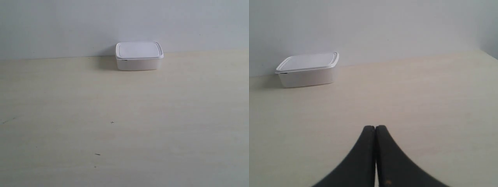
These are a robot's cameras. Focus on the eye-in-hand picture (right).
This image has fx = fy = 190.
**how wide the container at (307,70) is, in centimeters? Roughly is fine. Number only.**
18

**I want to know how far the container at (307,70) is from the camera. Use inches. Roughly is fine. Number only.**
23

